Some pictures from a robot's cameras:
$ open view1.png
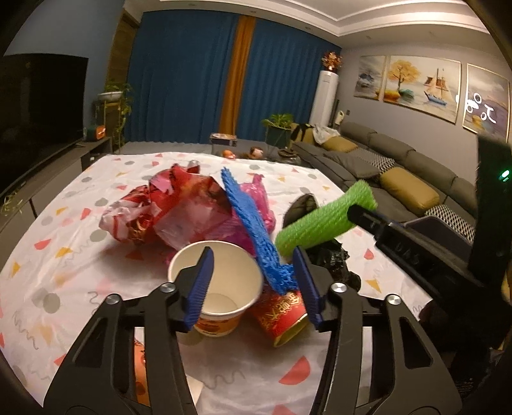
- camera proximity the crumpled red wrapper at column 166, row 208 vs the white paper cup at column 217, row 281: white paper cup
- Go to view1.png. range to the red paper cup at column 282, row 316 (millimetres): 143
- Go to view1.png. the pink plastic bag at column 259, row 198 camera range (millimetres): 301
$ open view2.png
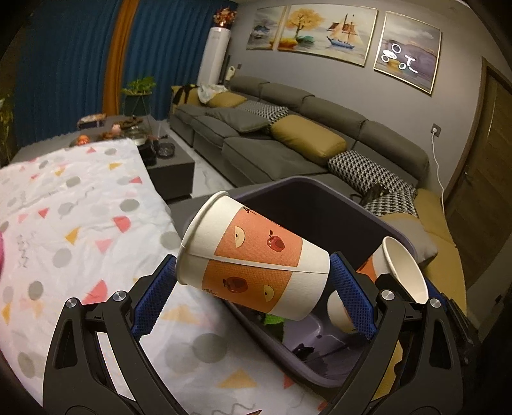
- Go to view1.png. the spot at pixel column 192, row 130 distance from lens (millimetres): 2939
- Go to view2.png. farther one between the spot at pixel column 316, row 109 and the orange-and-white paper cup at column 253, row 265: spot at pixel column 316, row 109
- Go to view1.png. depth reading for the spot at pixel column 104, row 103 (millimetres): 1415
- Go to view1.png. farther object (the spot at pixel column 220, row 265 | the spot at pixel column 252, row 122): spot at pixel column 252, row 122
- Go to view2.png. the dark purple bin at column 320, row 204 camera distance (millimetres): 309
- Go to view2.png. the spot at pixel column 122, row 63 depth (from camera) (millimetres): 1756
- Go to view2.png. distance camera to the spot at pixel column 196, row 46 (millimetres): 2319
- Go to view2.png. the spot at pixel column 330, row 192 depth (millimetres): 292
